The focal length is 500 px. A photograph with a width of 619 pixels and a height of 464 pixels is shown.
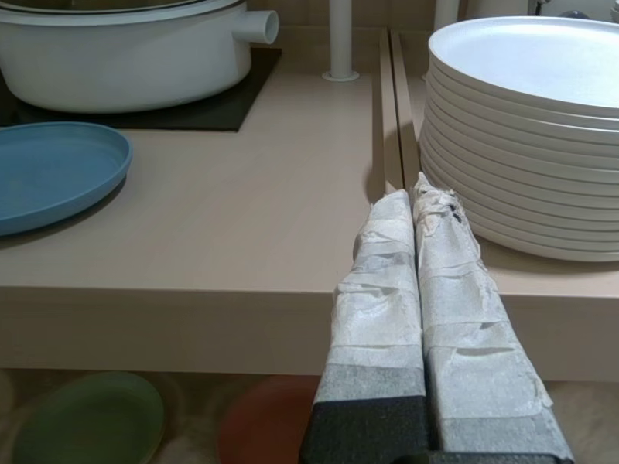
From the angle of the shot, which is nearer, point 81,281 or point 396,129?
point 81,281

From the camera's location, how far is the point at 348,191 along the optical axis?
1.430 feet

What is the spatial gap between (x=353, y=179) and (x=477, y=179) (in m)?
0.140

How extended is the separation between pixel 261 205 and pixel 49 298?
6.46 inches

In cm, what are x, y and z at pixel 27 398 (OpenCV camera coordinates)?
(-41.7, 24.9, 79.9)

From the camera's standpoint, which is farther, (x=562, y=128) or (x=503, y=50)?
(x=503, y=50)

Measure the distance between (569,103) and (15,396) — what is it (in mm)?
855

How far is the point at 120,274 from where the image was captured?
0.360m

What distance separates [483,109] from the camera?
31.0 cm

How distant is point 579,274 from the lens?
1.060 ft

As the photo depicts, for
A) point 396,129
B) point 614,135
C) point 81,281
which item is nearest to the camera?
point 614,135

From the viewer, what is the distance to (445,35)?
0.388 metres

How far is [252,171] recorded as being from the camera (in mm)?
472

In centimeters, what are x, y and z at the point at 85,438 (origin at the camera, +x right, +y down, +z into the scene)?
(-30.6, 28.6, 73.0)

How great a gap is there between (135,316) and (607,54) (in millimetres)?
399

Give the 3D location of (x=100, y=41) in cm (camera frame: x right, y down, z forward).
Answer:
(-21.4, -19.9, 54.6)

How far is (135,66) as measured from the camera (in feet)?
1.863

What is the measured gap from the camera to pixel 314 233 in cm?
38.7

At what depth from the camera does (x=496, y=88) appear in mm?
298

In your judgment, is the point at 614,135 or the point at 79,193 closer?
the point at 614,135

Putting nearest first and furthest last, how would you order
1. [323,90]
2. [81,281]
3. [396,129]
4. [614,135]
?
[614,135] → [81,281] → [396,129] → [323,90]

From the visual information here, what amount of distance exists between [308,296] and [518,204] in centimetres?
15.4

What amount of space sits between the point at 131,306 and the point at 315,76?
1.439ft
